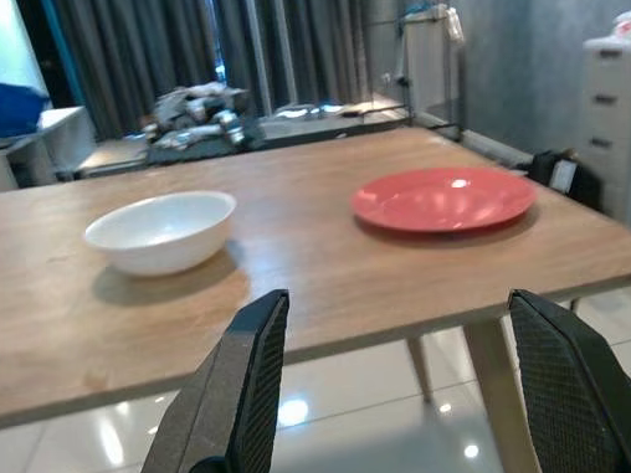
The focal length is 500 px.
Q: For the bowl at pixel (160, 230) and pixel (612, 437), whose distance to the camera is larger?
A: the bowl at pixel (160, 230)
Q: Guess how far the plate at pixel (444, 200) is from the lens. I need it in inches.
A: 22.3 in
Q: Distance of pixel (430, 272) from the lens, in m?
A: 0.432 m
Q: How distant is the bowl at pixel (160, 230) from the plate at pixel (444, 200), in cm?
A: 31.6 cm
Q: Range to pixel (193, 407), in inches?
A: 2.9 in
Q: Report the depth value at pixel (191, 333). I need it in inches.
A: 15.3 in
